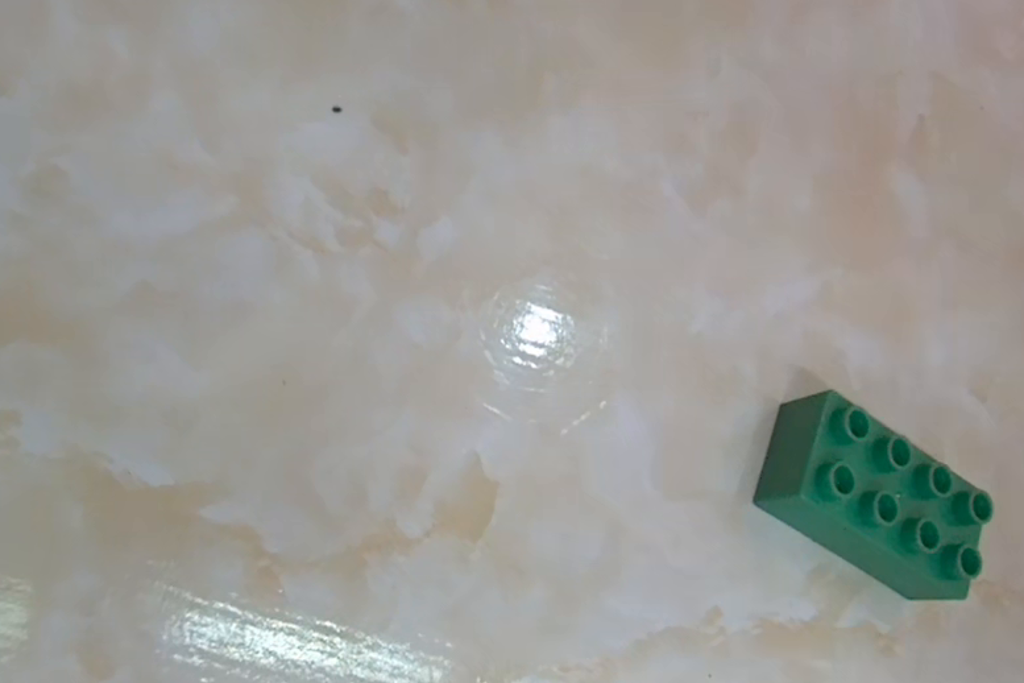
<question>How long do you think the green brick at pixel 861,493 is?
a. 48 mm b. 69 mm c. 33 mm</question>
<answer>b</answer>
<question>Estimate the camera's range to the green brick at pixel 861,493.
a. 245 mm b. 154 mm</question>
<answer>a</answer>
